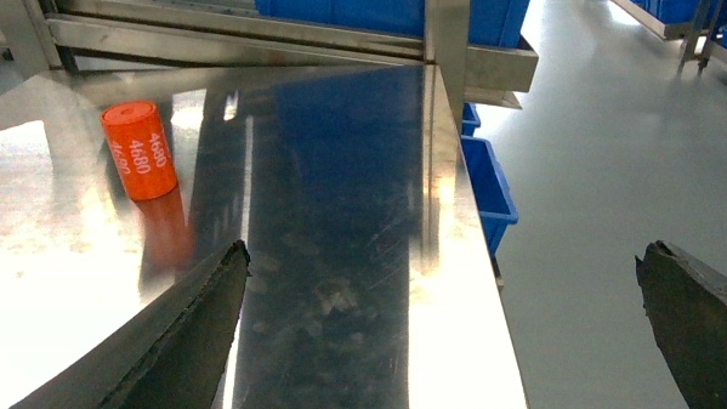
left or right for the capacitor Left.
What forward advance puts the fingertips level with the capacitor? Round it. Approximately 12 inches.
